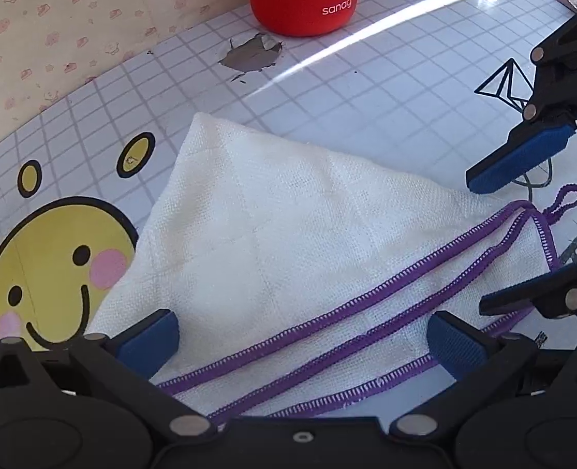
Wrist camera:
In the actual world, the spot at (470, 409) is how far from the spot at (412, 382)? About 0.088 m.
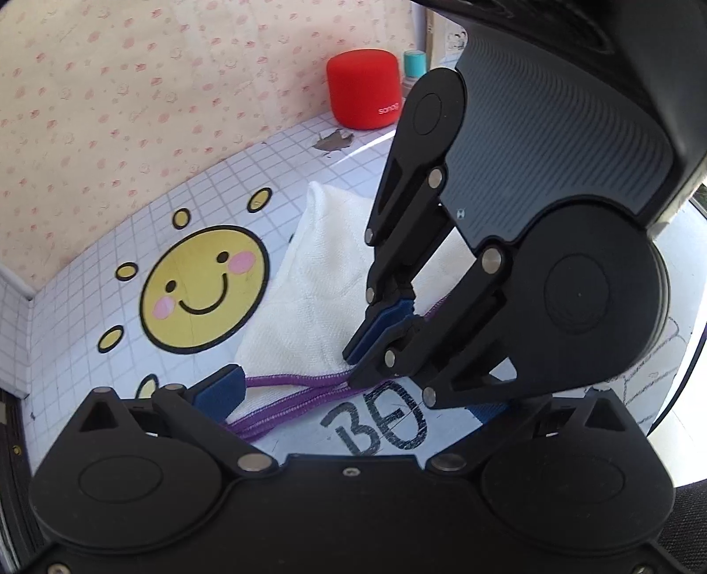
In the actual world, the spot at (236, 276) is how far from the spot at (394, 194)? About 0.148 m.
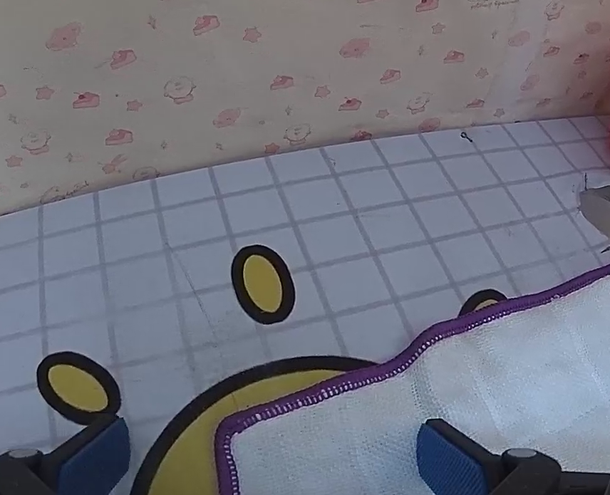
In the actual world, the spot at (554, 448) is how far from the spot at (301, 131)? About 0.160 m.
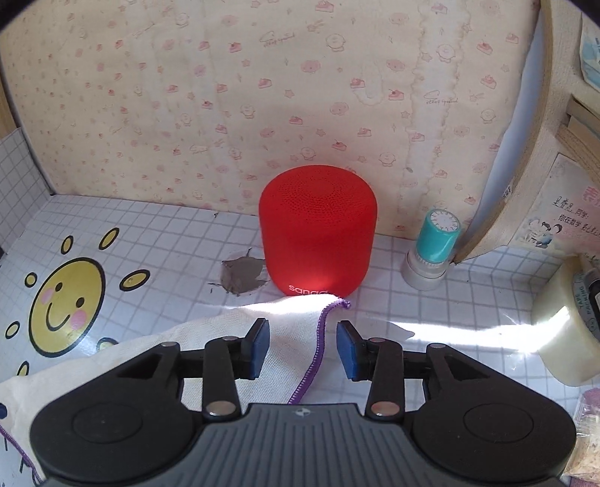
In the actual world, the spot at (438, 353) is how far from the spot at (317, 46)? About 0.172 m.
